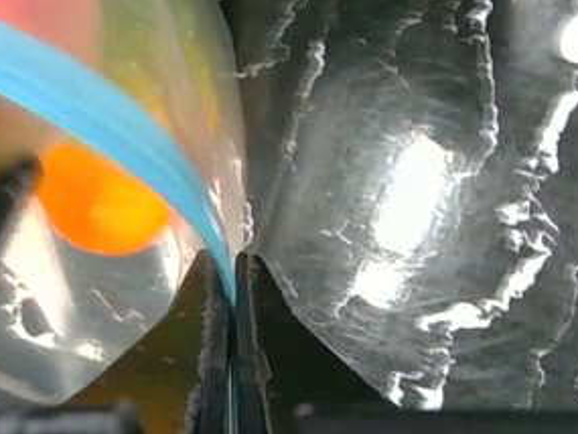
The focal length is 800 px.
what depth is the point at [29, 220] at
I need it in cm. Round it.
approximately 29 centimeters
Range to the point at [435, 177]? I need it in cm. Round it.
approximately 26 centimeters
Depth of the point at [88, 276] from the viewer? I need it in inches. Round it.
approximately 12 inches
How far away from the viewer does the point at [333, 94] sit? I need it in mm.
approximately 256 millimeters
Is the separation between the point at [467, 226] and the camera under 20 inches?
yes
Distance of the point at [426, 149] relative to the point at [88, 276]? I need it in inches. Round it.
approximately 5 inches
